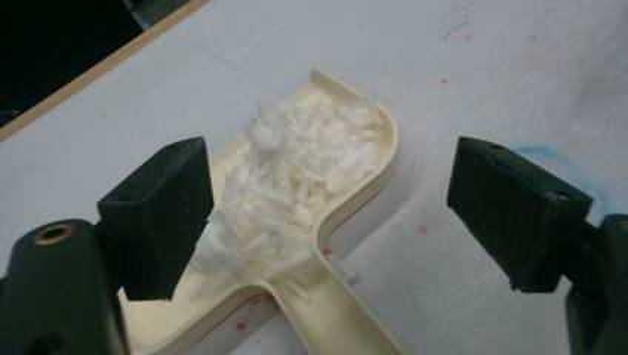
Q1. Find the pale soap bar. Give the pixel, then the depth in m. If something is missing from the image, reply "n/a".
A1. n/a

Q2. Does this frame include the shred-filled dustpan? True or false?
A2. true

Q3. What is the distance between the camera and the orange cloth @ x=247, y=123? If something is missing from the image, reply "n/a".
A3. n/a

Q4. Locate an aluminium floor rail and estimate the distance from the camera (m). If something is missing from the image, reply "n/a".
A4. n/a

